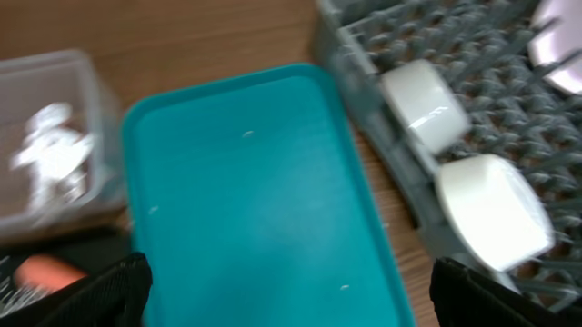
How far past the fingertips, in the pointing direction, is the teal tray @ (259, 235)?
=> 0.230 meters.
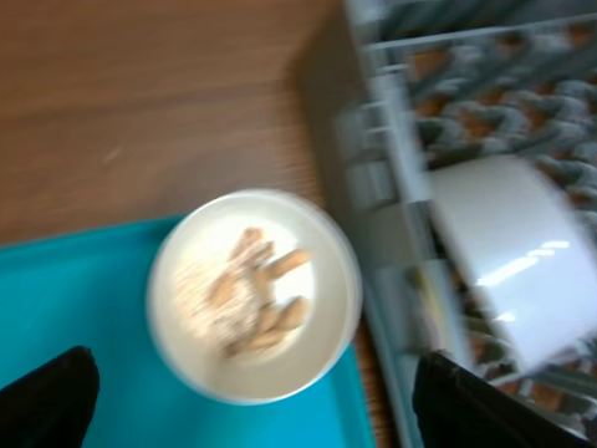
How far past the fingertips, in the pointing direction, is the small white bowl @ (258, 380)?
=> 0.107 meters.
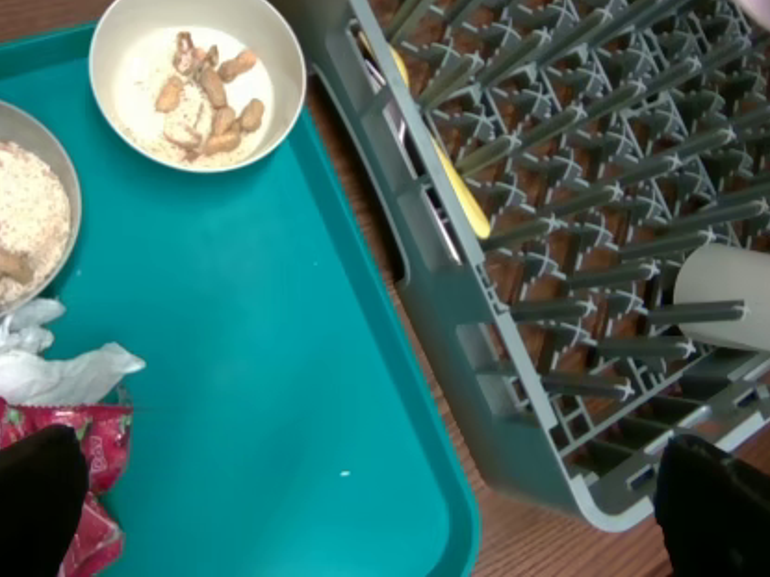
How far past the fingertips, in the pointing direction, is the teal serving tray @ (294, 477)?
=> 0.197 meters.
